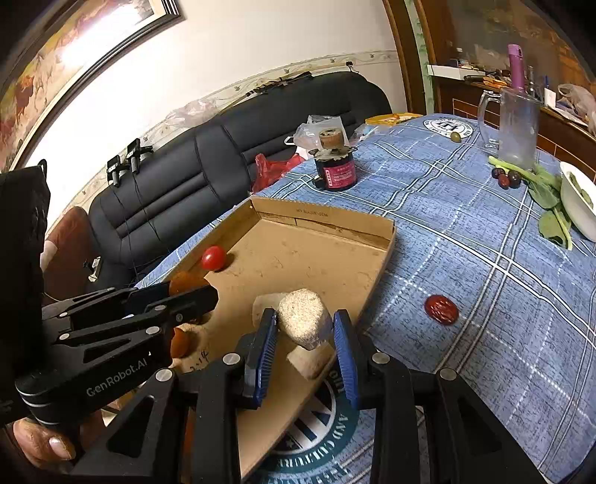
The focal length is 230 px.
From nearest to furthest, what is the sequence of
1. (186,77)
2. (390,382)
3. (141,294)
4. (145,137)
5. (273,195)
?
(390,382) < (141,294) < (273,195) < (186,77) < (145,137)

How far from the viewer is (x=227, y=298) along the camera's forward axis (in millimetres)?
239

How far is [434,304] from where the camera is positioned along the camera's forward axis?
0.531ft

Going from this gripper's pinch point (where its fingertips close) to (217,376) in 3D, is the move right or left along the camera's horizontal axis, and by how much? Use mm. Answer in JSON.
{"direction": "left", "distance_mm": 31}

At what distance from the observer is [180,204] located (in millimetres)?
984

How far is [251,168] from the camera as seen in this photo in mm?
1007

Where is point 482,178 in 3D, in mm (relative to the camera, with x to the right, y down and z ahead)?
(279, -122, 263)

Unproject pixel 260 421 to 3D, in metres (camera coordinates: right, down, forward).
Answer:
(-0.034, 0.128, 0.142)

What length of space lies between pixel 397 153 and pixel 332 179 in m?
0.146

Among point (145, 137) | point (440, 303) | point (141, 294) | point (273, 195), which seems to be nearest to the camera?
point (141, 294)

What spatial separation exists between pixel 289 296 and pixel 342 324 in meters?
0.033

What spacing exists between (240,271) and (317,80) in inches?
46.00

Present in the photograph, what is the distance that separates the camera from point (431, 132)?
0.391m

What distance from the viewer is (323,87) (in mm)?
942

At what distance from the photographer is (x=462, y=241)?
0.668 ft

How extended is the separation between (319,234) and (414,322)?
0.490 ft

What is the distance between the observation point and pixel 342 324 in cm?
10.4

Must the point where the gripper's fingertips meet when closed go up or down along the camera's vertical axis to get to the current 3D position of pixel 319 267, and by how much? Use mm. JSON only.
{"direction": "up", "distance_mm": 25}

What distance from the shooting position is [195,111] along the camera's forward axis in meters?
0.838

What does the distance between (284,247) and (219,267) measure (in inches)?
3.27

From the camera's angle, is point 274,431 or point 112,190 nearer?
point 274,431

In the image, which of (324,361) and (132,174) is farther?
(132,174)

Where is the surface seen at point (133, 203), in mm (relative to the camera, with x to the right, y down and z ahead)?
(-864, -267, 906)

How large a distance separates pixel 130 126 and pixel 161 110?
0.206 m

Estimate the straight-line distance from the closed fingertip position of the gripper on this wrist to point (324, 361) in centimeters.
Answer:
4.4

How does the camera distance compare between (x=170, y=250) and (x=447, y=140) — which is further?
(x=170, y=250)

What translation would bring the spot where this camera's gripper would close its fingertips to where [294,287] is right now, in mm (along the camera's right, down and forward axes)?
(-10, -5, 98)
